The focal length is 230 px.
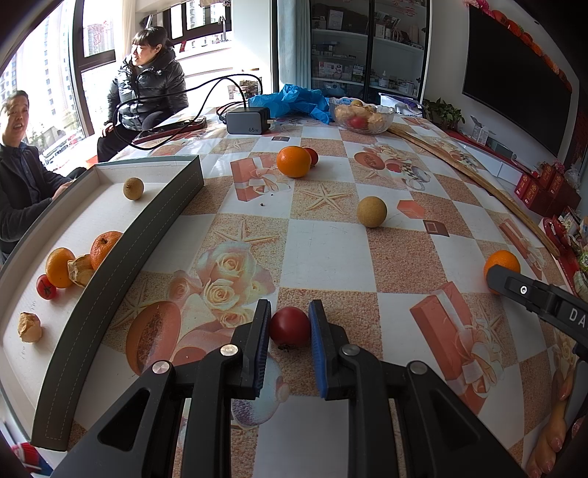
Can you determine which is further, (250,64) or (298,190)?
(250,64)

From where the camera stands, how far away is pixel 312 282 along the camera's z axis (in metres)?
0.143

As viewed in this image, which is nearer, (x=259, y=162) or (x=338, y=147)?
(x=259, y=162)

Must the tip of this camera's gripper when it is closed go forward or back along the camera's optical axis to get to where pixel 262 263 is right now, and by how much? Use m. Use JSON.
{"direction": "forward", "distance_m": 0.022}

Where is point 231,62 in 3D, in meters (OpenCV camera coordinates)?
(-0.389, -1.294, 1.113)

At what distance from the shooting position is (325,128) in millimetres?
353

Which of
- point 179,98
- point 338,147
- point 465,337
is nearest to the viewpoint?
point 465,337

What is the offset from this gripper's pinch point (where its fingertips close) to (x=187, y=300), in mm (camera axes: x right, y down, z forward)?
(-64, -4, 1)

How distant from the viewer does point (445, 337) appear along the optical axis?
11.2 cm

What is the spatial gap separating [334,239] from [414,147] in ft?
0.989

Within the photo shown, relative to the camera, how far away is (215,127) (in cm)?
37.2

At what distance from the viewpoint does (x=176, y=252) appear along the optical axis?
159 mm

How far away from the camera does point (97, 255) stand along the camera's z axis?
0.386 ft

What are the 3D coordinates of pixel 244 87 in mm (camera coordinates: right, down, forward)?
(-243, -916, 1005)

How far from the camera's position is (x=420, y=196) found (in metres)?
0.213

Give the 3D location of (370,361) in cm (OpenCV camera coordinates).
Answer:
(2.8, 3.8, 6.7)

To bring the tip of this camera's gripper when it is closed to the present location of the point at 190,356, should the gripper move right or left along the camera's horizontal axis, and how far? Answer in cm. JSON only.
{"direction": "left", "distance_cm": 5.4}

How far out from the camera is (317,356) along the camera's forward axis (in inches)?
3.13

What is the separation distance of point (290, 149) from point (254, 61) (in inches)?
56.63

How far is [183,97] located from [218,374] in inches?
62.31

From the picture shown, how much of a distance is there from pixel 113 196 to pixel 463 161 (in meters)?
0.569

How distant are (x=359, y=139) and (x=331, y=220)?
0.740 feet

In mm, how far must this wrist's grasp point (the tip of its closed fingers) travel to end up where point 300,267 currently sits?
32

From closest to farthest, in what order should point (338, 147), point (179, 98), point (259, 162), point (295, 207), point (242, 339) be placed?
1. point (242, 339)
2. point (295, 207)
3. point (259, 162)
4. point (338, 147)
5. point (179, 98)

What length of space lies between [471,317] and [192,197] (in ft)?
0.863

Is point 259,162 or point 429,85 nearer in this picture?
point 259,162

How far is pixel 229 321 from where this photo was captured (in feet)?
0.405
